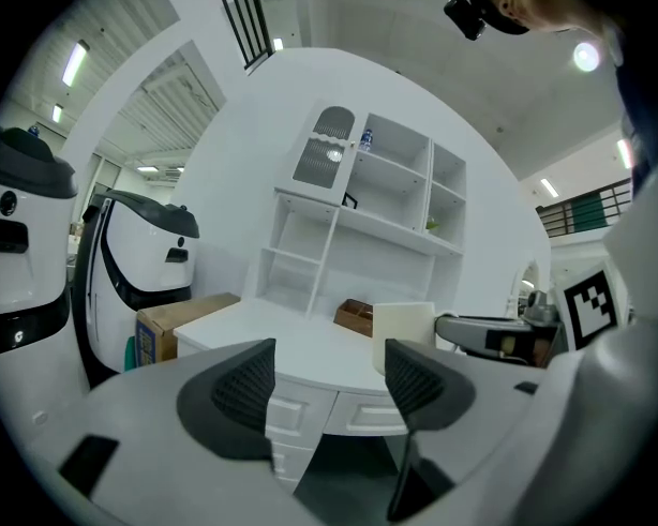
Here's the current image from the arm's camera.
Between the spot at x=449, y=313 and the spot at x=278, y=350, the lens is nearest to the spot at x=449, y=313.
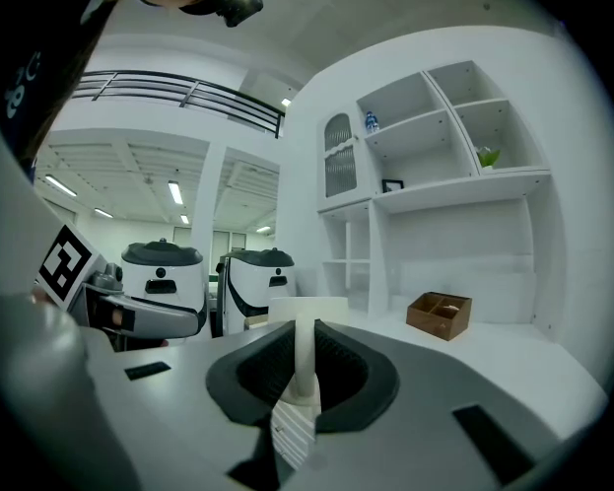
Between the cup at x=307, y=310 and the spot at x=306, y=213, the lens is nearest to the cup at x=307, y=310.
